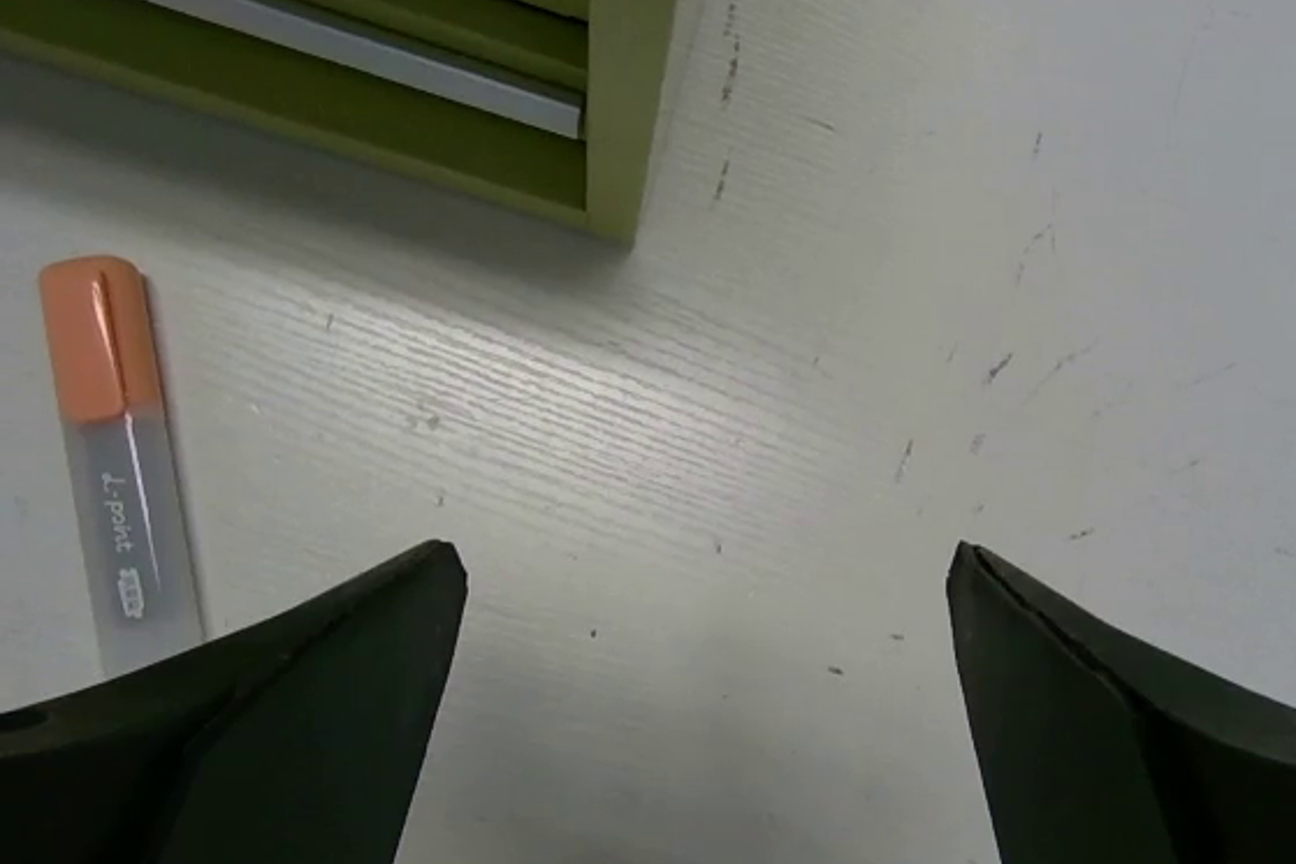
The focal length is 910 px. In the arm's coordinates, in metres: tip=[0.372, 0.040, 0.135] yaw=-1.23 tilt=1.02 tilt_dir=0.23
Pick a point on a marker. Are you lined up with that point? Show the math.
Marker: at (96, 302)
Spot straight below the gripper: (649, 572)
Offset right in the picture ~ -0.148 m
Offset up in the picture ~ 0.068 m
Picture right, in the arm's axes = (cos(yaw), sin(yaw)) = (cos(-1.23), sin(-1.23)) = (0.334, -0.942)
Picture up, in the arm's axes = (-sin(yaw), cos(yaw)) = (0.942, 0.334)
Move = offset right * picture right + offset up * picture up = -0.148 * (0.334, -0.942) + 0.068 * (0.942, 0.334) = (0.015, 0.162) m
Goal = tip + move = (0.372, 0.040) + (0.015, 0.162) = (0.387, 0.202) m
Length of the move = sqrt(0.015**2 + 0.162**2) = 0.163 m
Lined up (within 0.02 m)? 0.163 >= 0.02, so no
